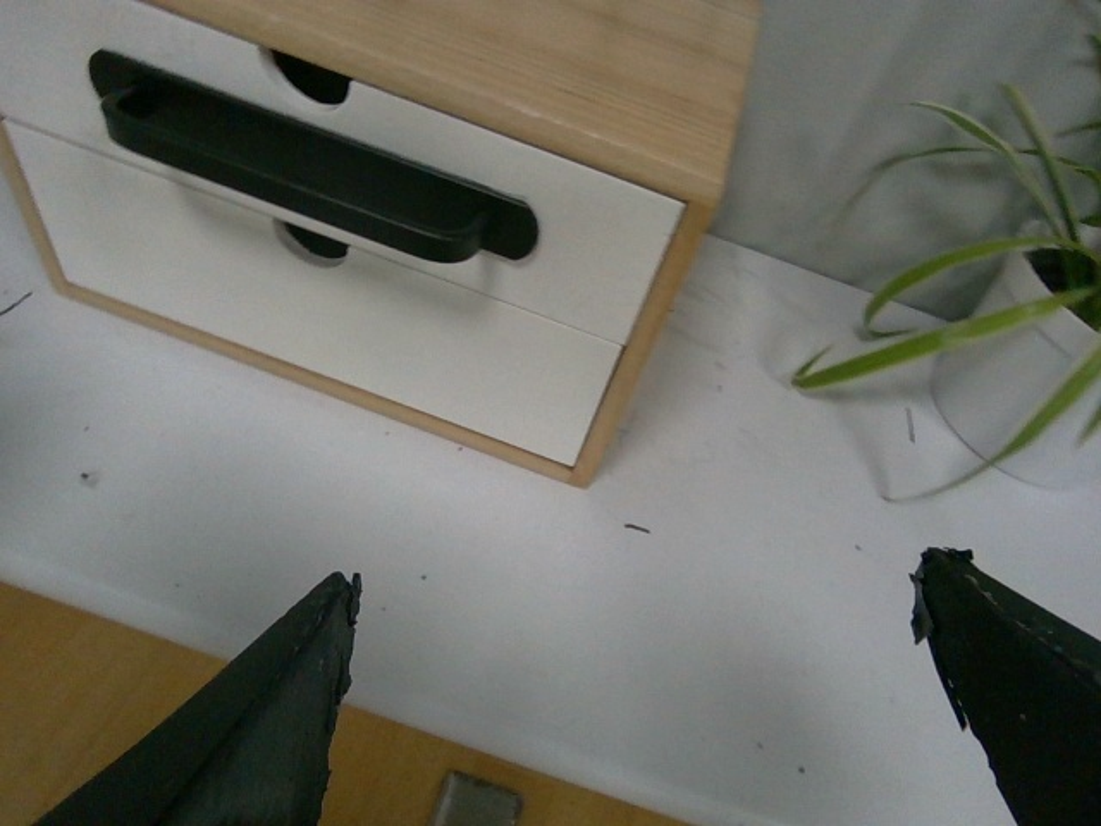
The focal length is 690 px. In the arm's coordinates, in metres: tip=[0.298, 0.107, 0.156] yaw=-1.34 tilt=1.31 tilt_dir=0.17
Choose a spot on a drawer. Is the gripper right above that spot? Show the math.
Drawer: pixel (584, 258)
Going straight down, the gripper lands: below the picture
Gap right in the picture ≈ 0.022 m
Gap up in the picture ≈ 0.206 m
Picture right, in the arm's axes = (cos(yaw), sin(yaw)) = (cos(-1.34), sin(-1.34)) = (0.229, -0.973)
Picture up, in the arm's axes = (-sin(yaw), cos(yaw)) = (0.973, 0.229)
Move = gap right × picture right + gap up × picture up = 0.022 × (0.229, -0.973) + 0.206 × (0.973, 0.229) = (0.205, 0.026) m
Goal = tip + move = (0.298, 0.107) + (0.205, 0.026) = (0.503, 0.133) m
Length of the move = √(0.205² + 0.026²) = 0.207 m
Lined up (within 0.02 m)? 0.207 ≥ 0.02, so no
